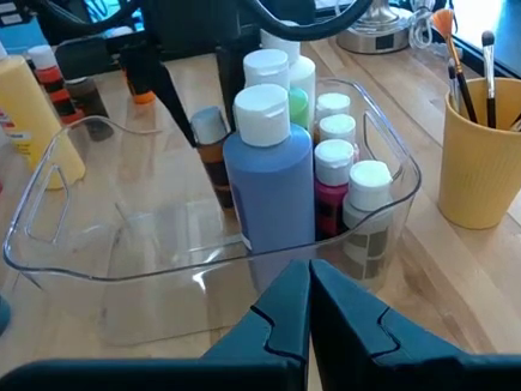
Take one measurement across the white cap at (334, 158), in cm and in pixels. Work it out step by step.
Physical size ≈ 3.3 cm
Edge pixels: (334, 139), (334, 185)
Size in pixels = 185 − 139 = 46 px
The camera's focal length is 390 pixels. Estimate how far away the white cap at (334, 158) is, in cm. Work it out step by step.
Distance from the camera = focal length × physical size / size in pixels = 390 × 3.3 / 46 = 28.0 cm
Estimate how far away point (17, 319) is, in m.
0.32
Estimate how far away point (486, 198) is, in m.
0.31
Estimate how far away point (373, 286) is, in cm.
29.1
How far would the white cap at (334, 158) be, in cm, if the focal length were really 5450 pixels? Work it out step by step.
Distance from the camera = focal length × physical size / size in pixels = 5450 × 3.3 / 46 = 391.0 cm
